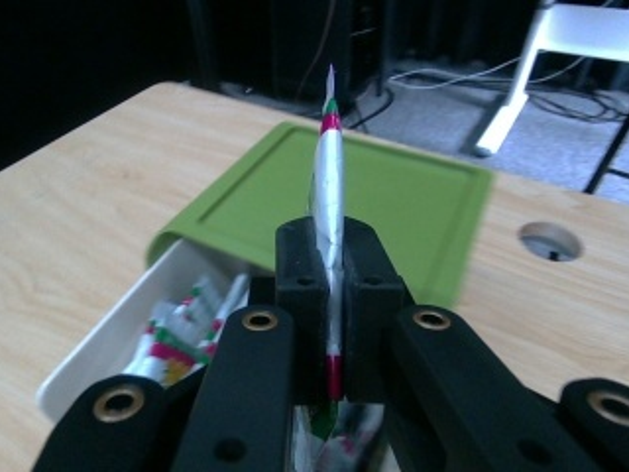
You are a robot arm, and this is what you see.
Which sits closer to the camera, point [232, 362] or point [183, 103], in this frame? Answer in a sentence. Answer: Looking at point [232, 362] and point [183, 103], what sits nearer the lens is point [232, 362].
Give the pixel coordinates of the open box. Answer: [120, 341]
I want to know how far point [592, 372] is from the camera. Answer in centimetres. Answer in a sentence. Answer: From the viewpoint of this photo, point [592, 372] is 30.1 centimetres away.
What's farther from the viewpoint: point [185, 136] or the green lid at pixel [372, 201]? Answer in a sentence. Answer: For point [185, 136] versus the green lid at pixel [372, 201], the deeper object is point [185, 136].
